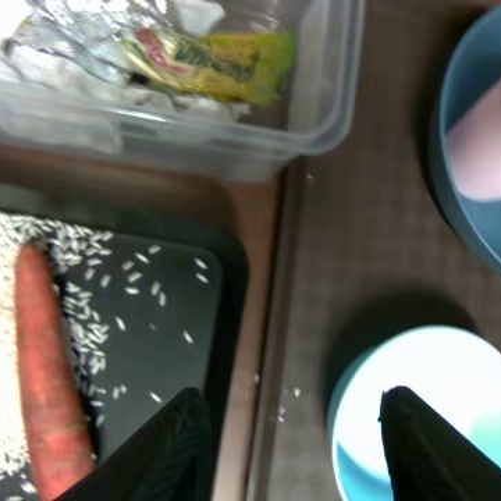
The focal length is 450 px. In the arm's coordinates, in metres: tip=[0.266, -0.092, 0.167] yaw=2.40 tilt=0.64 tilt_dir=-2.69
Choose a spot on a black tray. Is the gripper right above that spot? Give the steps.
Black tray: at (159, 363)
Where the gripper would land: (210, 346)
Error right in the picture: about -0.028 m
Error up in the picture: about -0.009 m
Picture right, in the arm's axes = (cos(yaw), sin(yaw)) = (cos(2.40), sin(2.40)) = (-0.737, 0.675)
Picture up, in the arm's axes = (-sin(yaw), cos(yaw)) = (-0.675, -0.737)
Move = error right * picture right + error up * picture up = -0.028 * (-0.737, 0.675) + (-0.009) * (-0.675, -0.737) = (0.027, -0.012) m
New position = tip + move = (0.266, -0.092) + (0.027, -0.012) = (0.293, -0.104) m
Length of the move = sqrt(0.027^2 + (-0.012)^2) = 0.030 m
Lined up (within 0.02 m)? 0.030 >= 0.02, so no
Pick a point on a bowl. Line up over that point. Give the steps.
Bowl: at (434, 359)
Where the gripper would land: (210, 346)
Error right in the picture: about 0.133 m
Error up in the picture: about -0.007 m
Picture right, in the arm's axes = (cos(yaw), sin(yaw)) = (cos(2.40), sin(2.40)) = (-0.737, 0.675)
Picture up, in the arm's axes = (-sin(yaw), cos(yaw)) = (-0.675, -0.737)
Move = error right * picture right + error up * picture up = 0.133 * (-0.737, 0.675) + (-0.007) * (-0.675, -0.737) = (-0.093, 0.095) m
New position = tip + move = (0.266, -0.092) + (-0.093, 0.095) = (0.173, 0.003) m
Length of the move = sqrt((-0.093)^2 + 0.095^2) = 0.133 m
Lined up to begin with (within 0.02 m)? 0.133 >= 0.02, so no
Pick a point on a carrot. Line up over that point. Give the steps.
Carrot: at (60, 450)
Where the gripper would land: (210, 346)
Error right in the picture: about -0.071 m
Error up in the picture: about -0.046 m
Picture right, in the arm's axes = (cos(yaw), sin(yaw)) = (cos(2.40), sin(2.40)) = (-0.737, 0.675)
Picture up, in the arm's axes = (-sin(yaw), cos(yaw)) = (-0.675, -0.737)
Move = error right * picture right + error up * picture up = -0.071 * (-0.737, 0.675) + (-0.046) * (-0.675, -0.737) = (0.083, -0.014) m
New position = tip + move = (0.266, -0.092) + (0.083, -0.014) = (0.349, -0.106) m
Length of the move = sqrt(0.083^2 + (-0.014)^2) = 0.084 m
Lined up to begin with (within 0.02 m)? 0.084 >= 0.02, so no
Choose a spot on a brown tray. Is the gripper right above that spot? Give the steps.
Brown tray: at (379, 273)
Where the gripper would land: (210, 346)
Error right in the picture: about 0.106 m
Error up in the picture: about 0.046 m
Picture right, in the arm's axes = (cos(yaw), sin(yaw)) = (cos(2.40), sin(2.40)) = (-0.737, 0.675)
Picture up, in the arm's axes = (-sin(yaw), cos(yaw)) = (-0.675, -0.737)
Move = error right * picture right + error up * picture up = 0.106 * (-0.737, 0.675) + 0.046 * (-0.675, -0.737) = (-0.109, 0.038) m
New position = tip + move = (0.266, -0.092) + (-0.109, 0.038) = (0.157, -0.054) m
Length of the move = sqrt((-0.109)^2 + 0.038^2) = 0.115 m
Lined up (within 0.02 m)? 0.115 >= 0.02, so no
